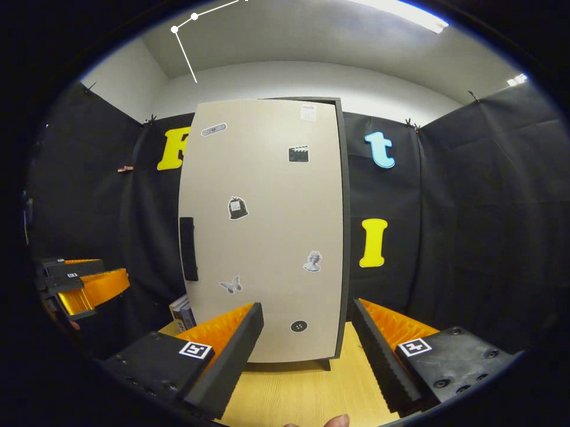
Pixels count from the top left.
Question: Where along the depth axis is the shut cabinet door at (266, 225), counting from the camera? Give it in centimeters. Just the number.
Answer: 30.9

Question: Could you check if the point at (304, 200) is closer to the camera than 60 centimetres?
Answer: yes

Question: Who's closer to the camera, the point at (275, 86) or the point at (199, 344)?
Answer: point at (199, 344)

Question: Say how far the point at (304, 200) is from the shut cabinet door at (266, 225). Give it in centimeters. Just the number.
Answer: 7.8

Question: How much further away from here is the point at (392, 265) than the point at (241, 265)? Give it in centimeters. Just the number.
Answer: 52.2

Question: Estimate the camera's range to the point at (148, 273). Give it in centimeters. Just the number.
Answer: 73.1

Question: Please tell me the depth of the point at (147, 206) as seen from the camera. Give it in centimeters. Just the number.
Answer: 74.1

